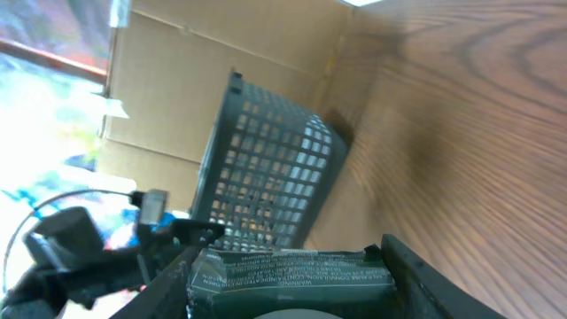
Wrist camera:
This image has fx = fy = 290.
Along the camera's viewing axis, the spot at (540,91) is 26.4 cm out.
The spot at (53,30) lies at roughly 82.1 cm from the camera.
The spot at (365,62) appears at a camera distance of 63.8 cm.
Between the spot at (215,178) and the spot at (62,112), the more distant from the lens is the spot at (62,112).
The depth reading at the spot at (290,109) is 61.5 cm.
